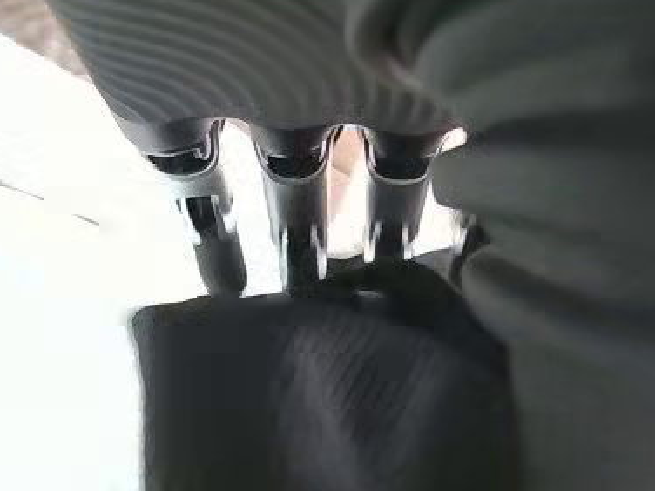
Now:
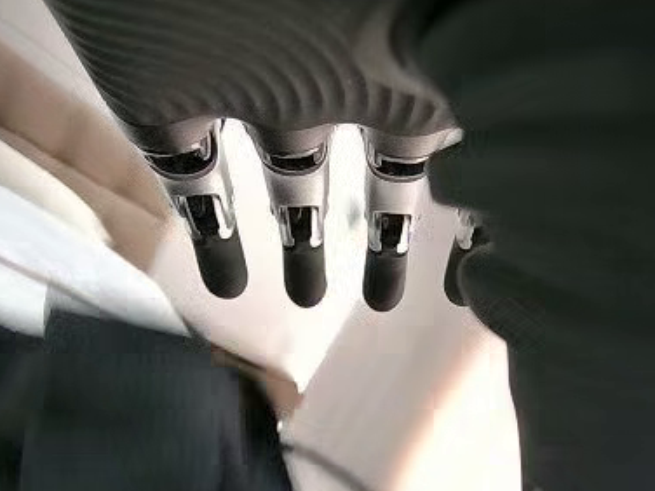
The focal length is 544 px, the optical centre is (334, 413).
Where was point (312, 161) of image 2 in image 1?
on the gripper
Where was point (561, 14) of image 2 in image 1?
on the gripper
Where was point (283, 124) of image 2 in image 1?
on the gripper
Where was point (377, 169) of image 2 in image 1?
on the gripper
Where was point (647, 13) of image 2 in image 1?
on the gripper
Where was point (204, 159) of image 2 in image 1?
on the gripper
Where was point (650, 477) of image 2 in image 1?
on the gripper
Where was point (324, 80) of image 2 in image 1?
on the gripper
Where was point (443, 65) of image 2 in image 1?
on the gripper
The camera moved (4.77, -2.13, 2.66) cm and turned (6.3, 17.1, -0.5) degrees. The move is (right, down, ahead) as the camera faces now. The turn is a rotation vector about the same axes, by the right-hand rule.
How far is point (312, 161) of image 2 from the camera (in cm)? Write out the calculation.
In image 1: it moves with the camera, so can't triangulate
Depth ≈ 14.3 cm
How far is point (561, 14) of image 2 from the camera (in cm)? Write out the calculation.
In image 1: it moves with the camera, so can't triangulate
Depth ≈ 4.8 cm
